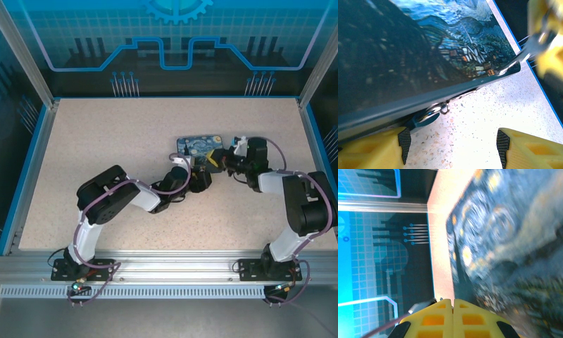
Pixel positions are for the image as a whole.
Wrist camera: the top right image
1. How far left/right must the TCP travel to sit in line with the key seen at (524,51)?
3.8 centimeters right.
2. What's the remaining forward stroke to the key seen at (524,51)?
I'd say 0.5 centimeters.
